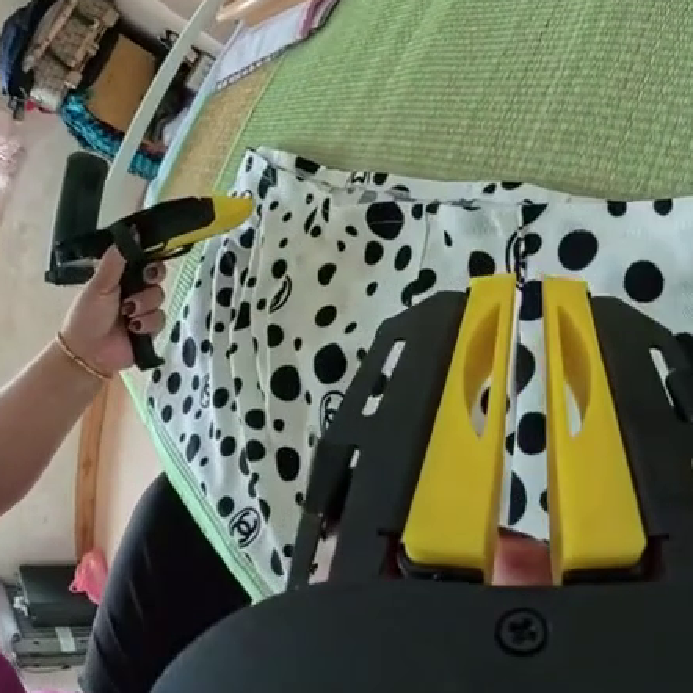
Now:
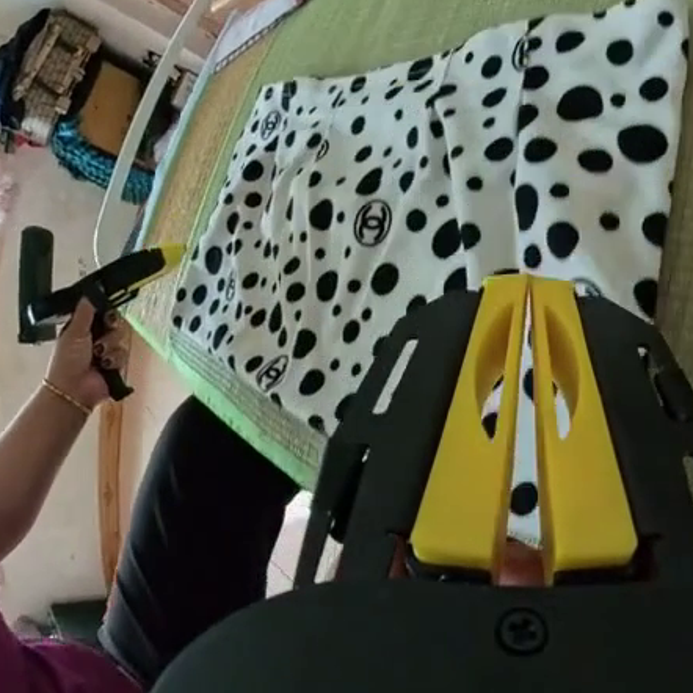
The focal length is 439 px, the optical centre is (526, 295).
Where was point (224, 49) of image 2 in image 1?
[226, 68]
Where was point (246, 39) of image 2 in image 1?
[248, 64]
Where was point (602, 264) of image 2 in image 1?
hidden
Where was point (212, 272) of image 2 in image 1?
[187, 365]
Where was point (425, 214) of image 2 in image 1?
hidden
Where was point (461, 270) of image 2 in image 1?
hidden
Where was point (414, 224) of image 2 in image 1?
hidden
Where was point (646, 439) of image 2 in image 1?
on the gripper
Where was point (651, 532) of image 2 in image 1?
on the gripper
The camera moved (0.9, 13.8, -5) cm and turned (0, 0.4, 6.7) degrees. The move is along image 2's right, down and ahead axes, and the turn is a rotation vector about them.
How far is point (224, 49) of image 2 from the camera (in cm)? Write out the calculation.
In image 1: (226, 68)
Lens distortion: too large to triangulate
Estimated depth ~ 66.7 cm
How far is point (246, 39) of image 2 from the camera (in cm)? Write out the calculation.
In image 1: (248, 64)
Lens distortion: too large to triangulate
Estimated depth ~ 62.2 cm
